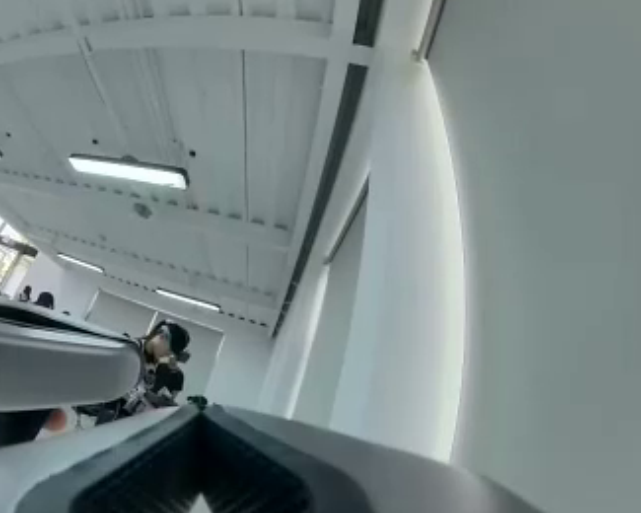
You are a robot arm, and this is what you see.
Answer this for the image: the spot at (407, 10) closer to the camera than the spot at (277, 4)? (yes/no)
Answer: yes
Which object, the spot at (401, 269) or the spot at (46, 83), has more distance to the camera? Reply in plain English.
Answer: Of the spot at (401, 269) and the spot at (46, 83), the more remote from the camera is the spot at (46, 83).
Depth reading at the spot at (308, 358)? I need it in cm. Reply in plain English.
Answer: Measured from the camera, the spot at (308, 358) is 221.8 cm away.
